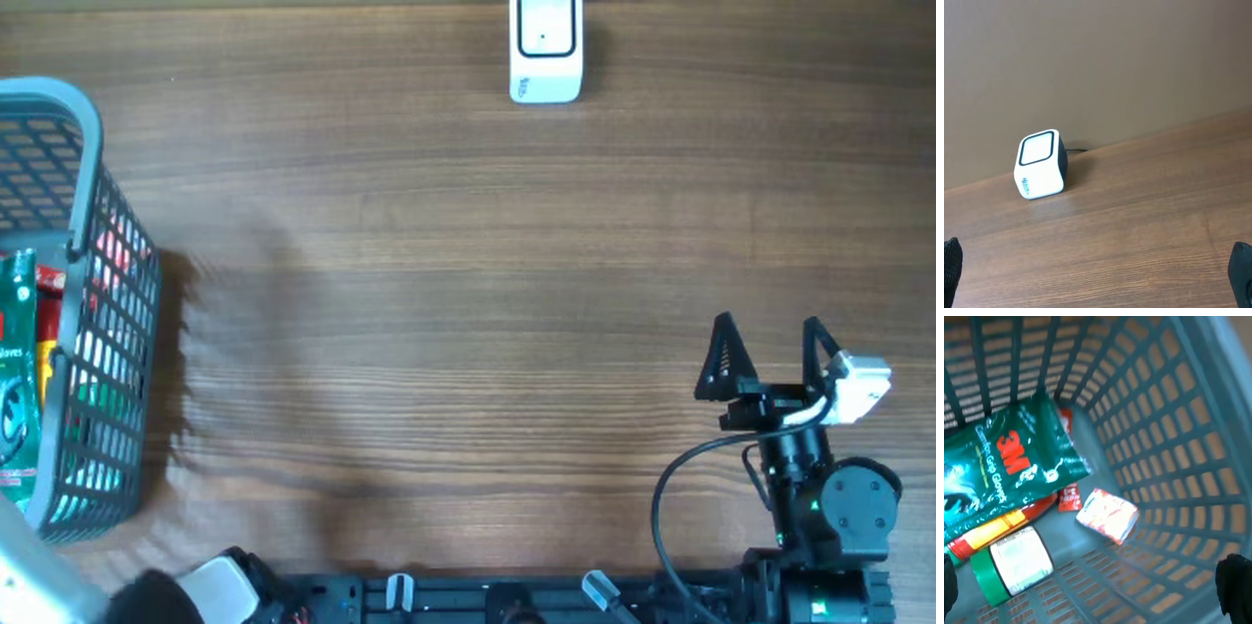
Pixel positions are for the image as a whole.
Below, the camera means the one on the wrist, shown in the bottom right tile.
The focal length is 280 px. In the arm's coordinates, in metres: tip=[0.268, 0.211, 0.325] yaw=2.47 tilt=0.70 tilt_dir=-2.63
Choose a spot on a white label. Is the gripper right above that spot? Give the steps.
White label: pixel (1012, 564)
Spot straight below the gripper: (1024, 535)
Gap right in the picture ~ -0.013 m
Gap up in the picture ~ -0.033 m
Picture right, in the arm's axes = (cos(yaw), sin(yaw)) = (cos(2.47), sin(2.47)) = (-0.783, 0.622)
Picture up, in the arm's axes = (-sin(yaw), cos(yaw)) = (-0.622, -0.783)
Move = gap right * picture right + gap up * picture up = -0.013 * (-0.783, 0.622) + (-0.033) * (-0.622, -0.783) = (0.031, 0.018) m
New position = tip + move = (0.268, 0.211) + (0.031, 0.018) = (0.299, 0.229) m
Length of the move = sqrt(0.031**2 + 0.018**2) = 0.036 m
Lined up (within 0.02 m)? 0.036 >= 0.02, so no
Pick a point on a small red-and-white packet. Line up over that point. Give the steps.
Small red-and-white packet: pixel (1106, 514)
Spot straight below the gripper: (1024, 535)
Gap right in the picture ~ 0.110 m
Gap up in the picture ~ 0.027 m
Picture right, in the arm's axes = (cos(yaw), sin(yaw)) = (cos(2.47), sin(2.47)) = (-0.783, 0.622)
Picture up, in the arm's axes = (-sin(yaw), cos(yaw)) = (-0.622, -0.783)
Move = gap right * picture right + gap up * picture up = 0.110 * (-0.783, 0.622) + 0.027 * (-0.622, -0.783) = (-0.103, 0.047) m
New position = tip + move = (0.268, 0.211) + (-0.103, 0.047) = (0.165, 0.258) m
Length of the move = sqrt((-0.103)**2 + 0.047**2) = 0.113 m
Lined up before the move (within 0.02 m)? 0.113 >= 0.02, so no
